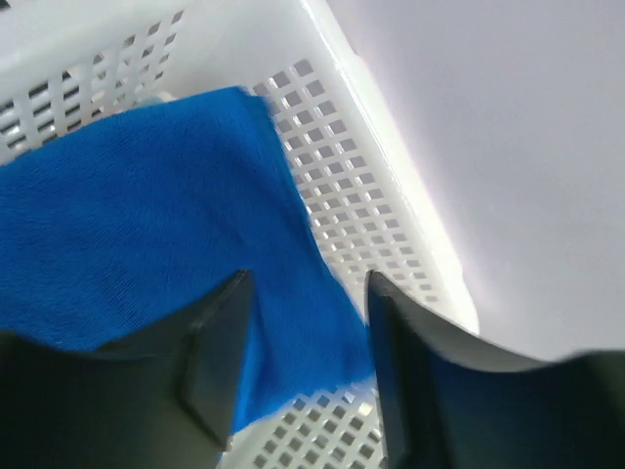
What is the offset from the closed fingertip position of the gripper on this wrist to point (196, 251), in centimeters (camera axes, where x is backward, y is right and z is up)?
(-2.1, -5.0, 1.0)

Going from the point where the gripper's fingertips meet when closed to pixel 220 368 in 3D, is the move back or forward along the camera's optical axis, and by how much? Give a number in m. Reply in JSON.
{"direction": "back", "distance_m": 0.049}

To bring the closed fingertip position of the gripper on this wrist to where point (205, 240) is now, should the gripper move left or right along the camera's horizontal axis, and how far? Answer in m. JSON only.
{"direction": "left", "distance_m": 0.046}

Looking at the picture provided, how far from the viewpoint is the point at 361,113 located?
17.3 centimetres

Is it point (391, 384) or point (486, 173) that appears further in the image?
point (486, 173)

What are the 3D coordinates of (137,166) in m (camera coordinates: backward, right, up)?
(-0.157, -0.073, 0.028)

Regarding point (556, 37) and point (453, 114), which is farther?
point (453, 114)

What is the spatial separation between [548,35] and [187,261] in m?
0.16

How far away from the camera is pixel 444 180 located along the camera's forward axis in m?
0.19

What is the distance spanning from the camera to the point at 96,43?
0.11 meters

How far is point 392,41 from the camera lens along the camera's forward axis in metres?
0.15

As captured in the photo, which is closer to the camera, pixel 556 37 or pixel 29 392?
pixel 29 392

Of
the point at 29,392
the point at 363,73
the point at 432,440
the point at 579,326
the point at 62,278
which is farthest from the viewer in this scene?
the point at 579,326

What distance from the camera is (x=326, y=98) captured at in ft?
0.57

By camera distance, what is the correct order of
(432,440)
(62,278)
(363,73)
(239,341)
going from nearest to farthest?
1. (432,440)
2. (239,341)
3. (62,278)
4. (363,73)

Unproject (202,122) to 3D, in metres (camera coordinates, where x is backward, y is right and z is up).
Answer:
(-0.168, -0.049, 0.049)

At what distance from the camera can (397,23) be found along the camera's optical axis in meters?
0.14

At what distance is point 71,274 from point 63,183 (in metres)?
0.04

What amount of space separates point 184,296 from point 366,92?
12.1 cm

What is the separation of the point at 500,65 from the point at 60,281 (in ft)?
0.59

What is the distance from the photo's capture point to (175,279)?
166 millimetres

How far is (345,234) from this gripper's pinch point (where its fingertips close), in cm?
9.0

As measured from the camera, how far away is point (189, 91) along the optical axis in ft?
0.62

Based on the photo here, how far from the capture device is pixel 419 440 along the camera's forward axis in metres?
0.08

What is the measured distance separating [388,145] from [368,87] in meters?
0.03

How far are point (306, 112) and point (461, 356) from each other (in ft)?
0.47

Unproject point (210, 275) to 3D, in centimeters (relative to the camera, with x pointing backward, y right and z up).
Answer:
(-17.3, -4.7, -1.8)
